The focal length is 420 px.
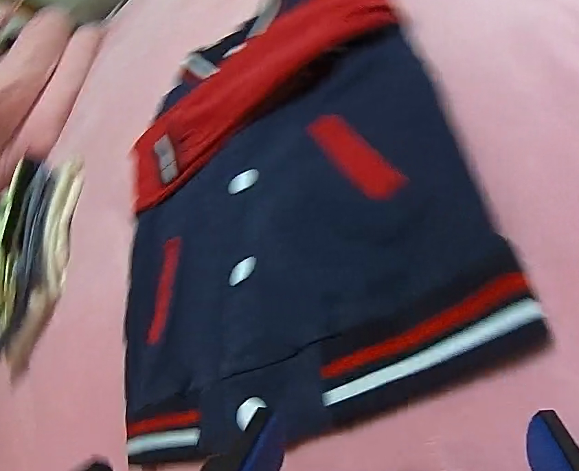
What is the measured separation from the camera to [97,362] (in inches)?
18.91

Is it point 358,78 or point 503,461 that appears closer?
point 503,461

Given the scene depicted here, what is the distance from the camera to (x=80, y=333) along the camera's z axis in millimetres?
540

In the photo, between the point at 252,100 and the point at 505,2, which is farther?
the point at 252,100

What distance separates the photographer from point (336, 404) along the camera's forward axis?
241mm

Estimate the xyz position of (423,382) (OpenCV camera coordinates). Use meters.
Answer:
(0.073, 0.081, 0.215)

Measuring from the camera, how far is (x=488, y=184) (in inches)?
9.25

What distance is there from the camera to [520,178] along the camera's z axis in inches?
8.78

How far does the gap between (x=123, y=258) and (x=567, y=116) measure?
1.593 ft

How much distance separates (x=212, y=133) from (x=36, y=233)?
56.7 centimetres

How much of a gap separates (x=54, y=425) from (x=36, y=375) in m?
0.15

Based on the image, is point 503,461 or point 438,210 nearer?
point 503,461

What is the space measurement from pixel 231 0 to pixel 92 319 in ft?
1.64

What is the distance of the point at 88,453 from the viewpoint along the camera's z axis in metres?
0.46

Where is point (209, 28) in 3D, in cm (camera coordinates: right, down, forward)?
(-13.9, -32.0, 59.6)

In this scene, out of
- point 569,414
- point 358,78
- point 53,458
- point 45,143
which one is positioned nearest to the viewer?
point 569,414

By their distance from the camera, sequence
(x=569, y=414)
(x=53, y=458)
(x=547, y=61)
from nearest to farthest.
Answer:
(x=569, y=414), (x=547, y=61), (x=53, y=458)

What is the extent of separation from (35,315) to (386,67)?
29.03 inches

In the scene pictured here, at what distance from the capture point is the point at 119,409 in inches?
16.47

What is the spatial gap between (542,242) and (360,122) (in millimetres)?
161

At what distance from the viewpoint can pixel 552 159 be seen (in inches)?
8.40

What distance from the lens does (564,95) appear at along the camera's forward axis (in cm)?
22.0

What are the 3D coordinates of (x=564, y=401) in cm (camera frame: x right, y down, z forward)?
(13.6, 8.2, 16.7)
